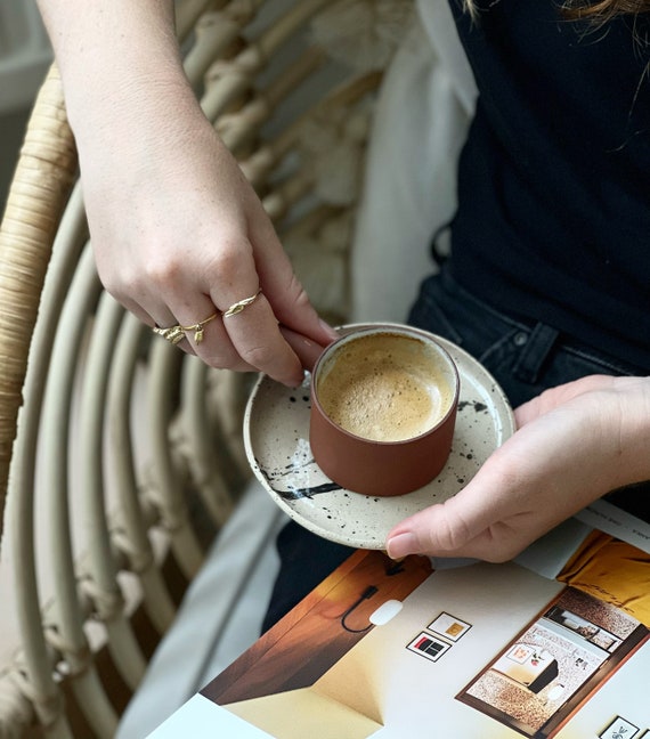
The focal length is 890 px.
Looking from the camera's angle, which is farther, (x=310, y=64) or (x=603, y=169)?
(x=310, y=64)

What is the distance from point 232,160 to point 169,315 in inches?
4.4

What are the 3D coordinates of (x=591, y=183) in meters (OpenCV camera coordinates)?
(0.21, -0.15, 0.70)

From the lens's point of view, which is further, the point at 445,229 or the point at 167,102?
the point at 445,229

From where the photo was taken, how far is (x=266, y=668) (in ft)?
1.85

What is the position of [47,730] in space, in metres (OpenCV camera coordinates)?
(-0.25, 0.32, 0.79)

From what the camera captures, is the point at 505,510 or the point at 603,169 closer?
the point at 505,510

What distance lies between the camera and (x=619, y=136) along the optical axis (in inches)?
26.3

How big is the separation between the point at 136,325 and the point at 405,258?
0.32 metres

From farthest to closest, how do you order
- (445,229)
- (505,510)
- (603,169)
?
(445,229)
(603,169)
(505,510)

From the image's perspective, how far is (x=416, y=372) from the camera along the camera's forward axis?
64 cm

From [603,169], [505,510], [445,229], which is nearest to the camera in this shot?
[505,510]

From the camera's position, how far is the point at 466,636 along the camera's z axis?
576 millimetres

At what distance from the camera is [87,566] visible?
874mm

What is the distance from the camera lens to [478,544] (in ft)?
1.91

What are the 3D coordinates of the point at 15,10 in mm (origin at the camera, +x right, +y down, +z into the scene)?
(-381, -441, 1098)

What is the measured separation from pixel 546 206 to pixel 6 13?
741mm

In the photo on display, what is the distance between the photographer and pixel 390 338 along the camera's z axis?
2.10ft

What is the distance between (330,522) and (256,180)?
0.44m

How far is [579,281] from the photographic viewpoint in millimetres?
720

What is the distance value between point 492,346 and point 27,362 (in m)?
0.38

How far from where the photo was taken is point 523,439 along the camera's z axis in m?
0.56

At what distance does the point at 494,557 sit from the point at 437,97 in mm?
509
